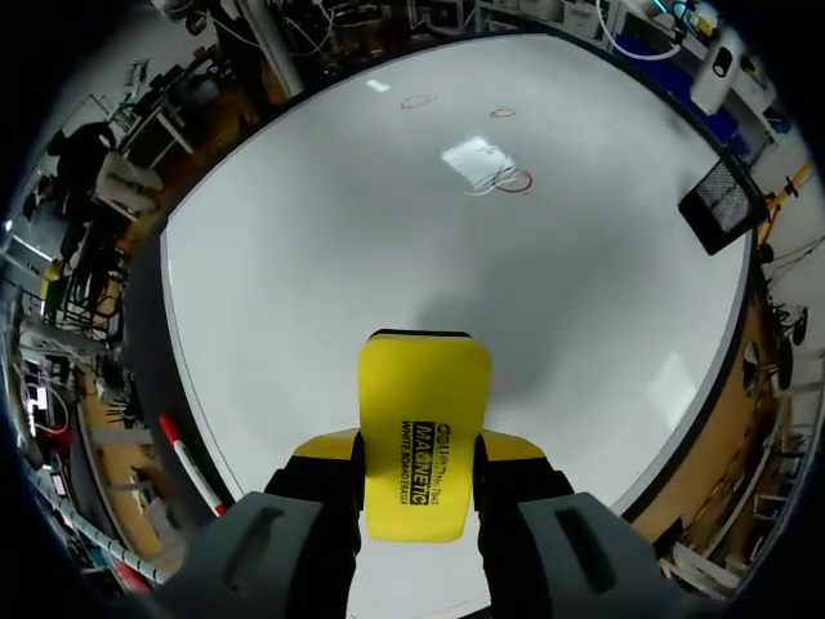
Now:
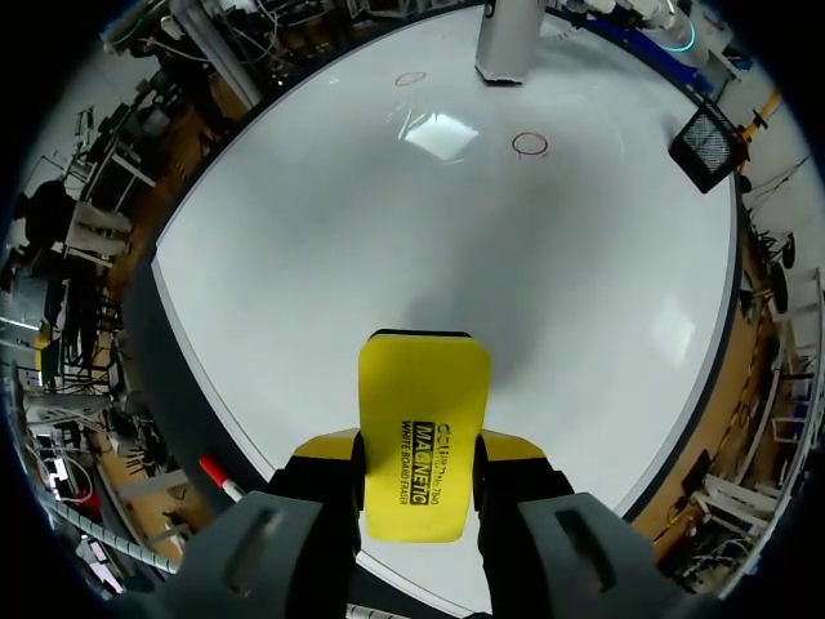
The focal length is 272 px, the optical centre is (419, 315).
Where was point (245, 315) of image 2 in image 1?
[220, 300]
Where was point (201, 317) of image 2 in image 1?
[188, 293]
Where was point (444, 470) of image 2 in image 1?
moved
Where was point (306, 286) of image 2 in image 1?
[270, 286]
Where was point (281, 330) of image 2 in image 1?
[243, 320]
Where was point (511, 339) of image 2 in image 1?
hidden
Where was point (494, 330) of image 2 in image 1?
hidden
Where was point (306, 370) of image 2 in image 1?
[254, 360]
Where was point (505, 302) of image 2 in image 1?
hidden
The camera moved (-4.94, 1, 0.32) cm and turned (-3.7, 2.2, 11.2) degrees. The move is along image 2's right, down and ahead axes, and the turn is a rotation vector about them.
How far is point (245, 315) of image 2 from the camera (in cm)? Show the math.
Match in image 1: (220, 300)
Lens distortion: too large to triangulate
Estimated depth ≈ 19.4 cm
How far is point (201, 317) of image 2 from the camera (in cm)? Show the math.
Match in image 1: (188, 293)
Lens distortion: too large to triangulate
Estimated depth ≈ 20.1 cm
